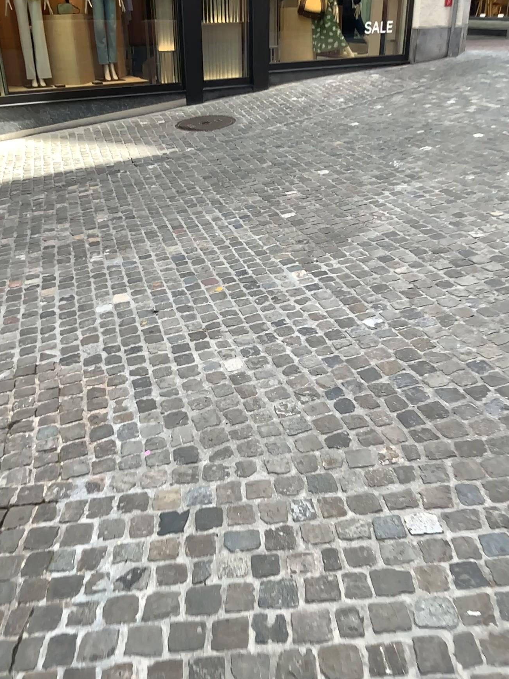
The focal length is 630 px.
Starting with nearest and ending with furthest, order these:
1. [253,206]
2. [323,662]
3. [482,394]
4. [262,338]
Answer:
[323,662], [482,394], [262,338], [253,206]

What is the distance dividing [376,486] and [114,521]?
852 mm

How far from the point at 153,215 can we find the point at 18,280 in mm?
1263

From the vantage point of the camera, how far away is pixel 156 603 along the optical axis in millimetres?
1728

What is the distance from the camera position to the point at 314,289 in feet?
11.1

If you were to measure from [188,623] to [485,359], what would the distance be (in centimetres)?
163

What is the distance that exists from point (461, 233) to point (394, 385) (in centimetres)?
172

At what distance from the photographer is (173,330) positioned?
10.3 feet

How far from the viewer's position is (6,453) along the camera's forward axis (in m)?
2.40

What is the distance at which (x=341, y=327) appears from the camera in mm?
2997

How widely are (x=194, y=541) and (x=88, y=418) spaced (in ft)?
2.80

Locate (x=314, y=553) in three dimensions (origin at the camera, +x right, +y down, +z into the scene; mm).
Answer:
(174, 616, 1827)

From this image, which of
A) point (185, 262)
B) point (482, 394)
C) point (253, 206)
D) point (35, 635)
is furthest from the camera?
point (253, 206)

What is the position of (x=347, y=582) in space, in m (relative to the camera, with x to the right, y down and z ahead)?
(0.25, 0.66, 1.72)

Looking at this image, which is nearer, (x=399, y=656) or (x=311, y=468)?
(x=399, y=656)

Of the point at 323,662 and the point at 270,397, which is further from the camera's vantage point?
the point at 270,397

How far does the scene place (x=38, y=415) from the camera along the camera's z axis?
8.54 ft

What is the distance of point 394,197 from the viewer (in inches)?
179

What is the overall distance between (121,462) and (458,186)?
3.46 metres

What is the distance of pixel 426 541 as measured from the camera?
183cm

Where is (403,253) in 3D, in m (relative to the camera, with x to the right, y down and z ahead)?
(0.87, -0.50, 3.68)

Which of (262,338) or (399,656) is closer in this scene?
(399,656)

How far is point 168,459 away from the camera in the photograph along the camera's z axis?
2280 millimetres
